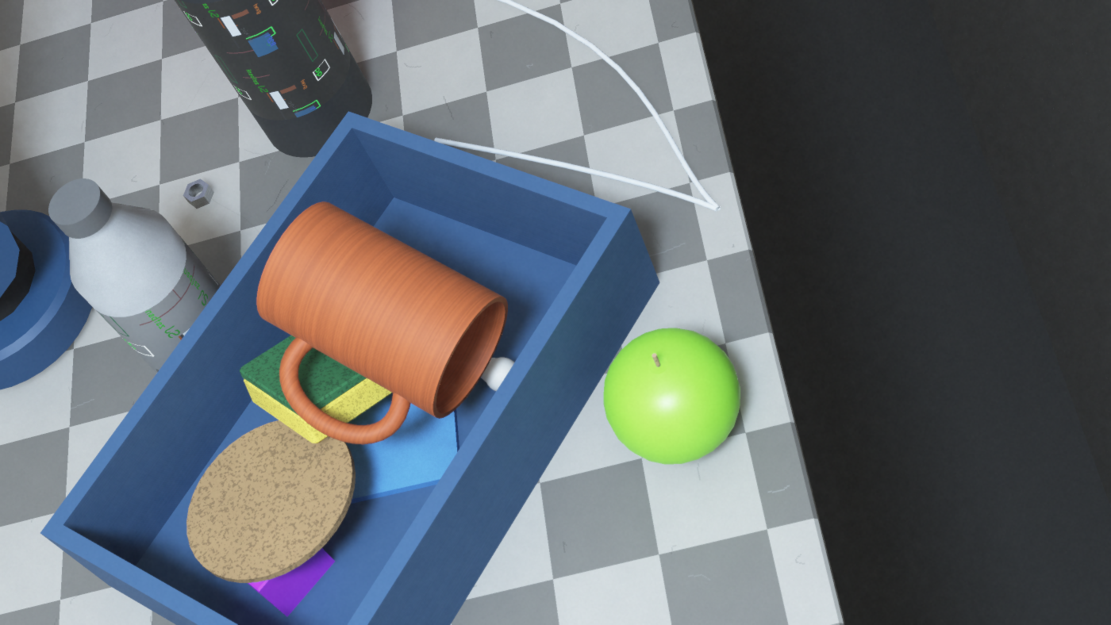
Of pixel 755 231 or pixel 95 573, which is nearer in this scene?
pixel 95 573

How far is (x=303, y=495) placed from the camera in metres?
0.844

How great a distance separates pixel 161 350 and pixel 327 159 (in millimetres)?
147

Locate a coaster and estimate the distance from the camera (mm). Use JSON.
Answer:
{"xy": [269, 503], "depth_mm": 849}

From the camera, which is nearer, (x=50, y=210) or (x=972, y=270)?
(x=50, y=210)

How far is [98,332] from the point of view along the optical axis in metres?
1.008

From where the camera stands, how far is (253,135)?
1.063 m

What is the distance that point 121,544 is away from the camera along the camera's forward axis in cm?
88.9

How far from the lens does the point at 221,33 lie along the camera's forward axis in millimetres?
939

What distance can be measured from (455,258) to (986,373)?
0.795 metres

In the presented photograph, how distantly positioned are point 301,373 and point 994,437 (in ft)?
2.900

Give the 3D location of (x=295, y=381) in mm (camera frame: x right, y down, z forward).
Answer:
(-137, 37, 837)

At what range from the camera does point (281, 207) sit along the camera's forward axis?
3.020ft

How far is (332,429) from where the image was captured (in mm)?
826

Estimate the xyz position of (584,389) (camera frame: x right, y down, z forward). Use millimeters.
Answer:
(16, 42, 877)

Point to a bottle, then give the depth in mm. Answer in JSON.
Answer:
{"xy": [132, 269], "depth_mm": 856}

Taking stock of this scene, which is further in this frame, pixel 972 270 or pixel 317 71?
pixel 972 270

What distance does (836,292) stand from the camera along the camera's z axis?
65.88 inches

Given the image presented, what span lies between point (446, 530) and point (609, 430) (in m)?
0.120
